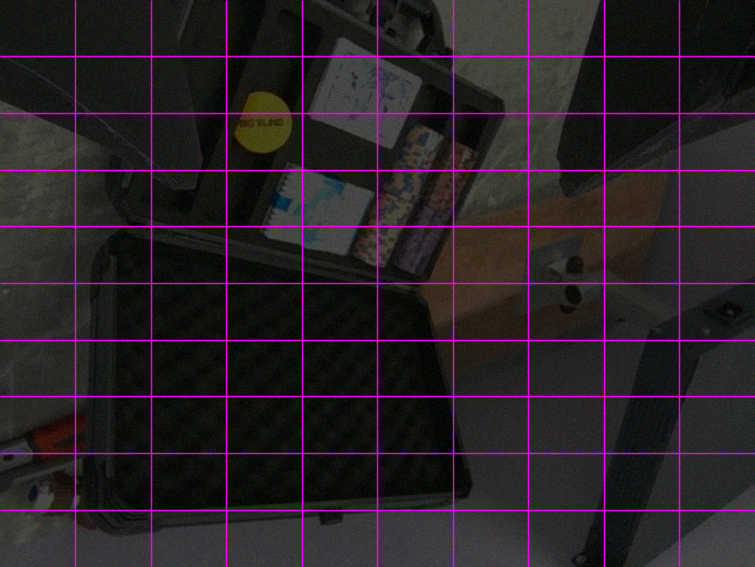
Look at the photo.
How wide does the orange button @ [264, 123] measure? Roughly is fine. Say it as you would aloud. Four centimetres
